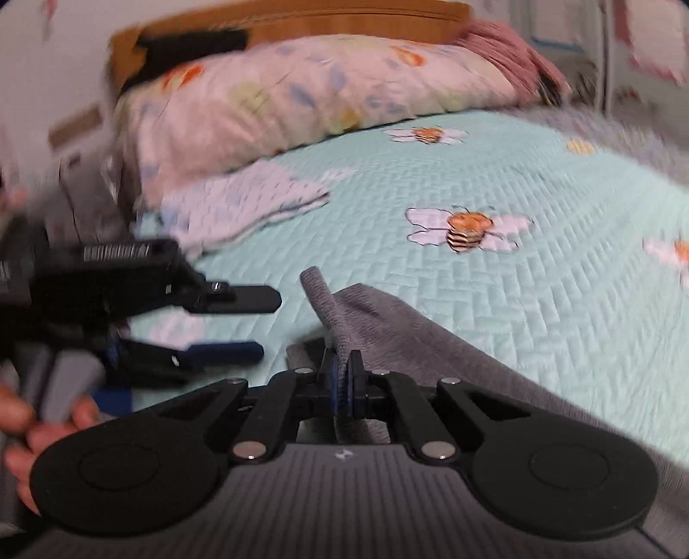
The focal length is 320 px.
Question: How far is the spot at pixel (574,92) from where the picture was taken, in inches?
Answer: 60.1

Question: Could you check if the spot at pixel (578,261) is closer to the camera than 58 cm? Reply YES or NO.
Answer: YES

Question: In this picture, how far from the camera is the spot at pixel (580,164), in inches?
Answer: 18.1

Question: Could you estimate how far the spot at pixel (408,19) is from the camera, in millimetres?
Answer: 1110

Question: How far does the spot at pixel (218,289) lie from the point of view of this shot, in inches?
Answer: 5.8

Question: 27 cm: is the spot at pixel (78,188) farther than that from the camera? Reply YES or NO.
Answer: YES

